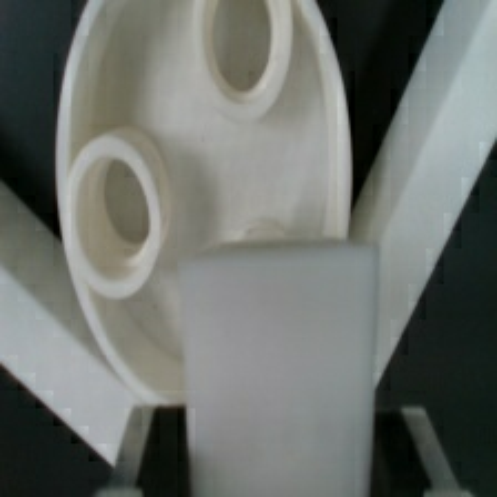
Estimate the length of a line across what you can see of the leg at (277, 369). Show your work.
Real span ≈ 3.5 cm
Edges: (187, 369), (371, 369)
Span in pixels = 371 - 187 = 184 px
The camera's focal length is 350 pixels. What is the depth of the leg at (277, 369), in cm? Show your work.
Depth = focal length * real span / span in pixels = 350 * 3.5 / 184 = 6.7 cm
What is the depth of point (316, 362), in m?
0.067
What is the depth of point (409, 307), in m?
0.125
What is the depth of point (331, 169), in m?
0.134
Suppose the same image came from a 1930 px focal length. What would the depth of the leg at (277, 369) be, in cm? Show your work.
Depth = focal length * real span / span in pixels = 1930 * 3.5 / 184 = 36.7 cm
